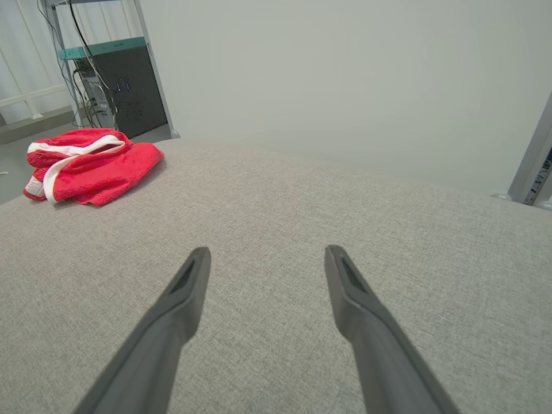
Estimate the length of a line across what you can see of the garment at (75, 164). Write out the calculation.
Real size ≈ 15.9 cm
Endpoints: (28, 161), (150, 170)
Apparent size = √((150 - 28)² + (170 - 161)²) = 122 px
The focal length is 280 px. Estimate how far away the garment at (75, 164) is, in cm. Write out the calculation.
Distance from the camera = focal length × real size / apparent size = 280 × 15.9 / 122 = 36.5 cm
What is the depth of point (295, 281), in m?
0.207
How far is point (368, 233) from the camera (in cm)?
24.5
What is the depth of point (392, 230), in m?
0.246
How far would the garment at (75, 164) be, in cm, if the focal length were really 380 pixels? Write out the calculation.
Distance from the camera = focal length × real size / apparent size = 380 × 15.9 / 122 = 49.5 cm
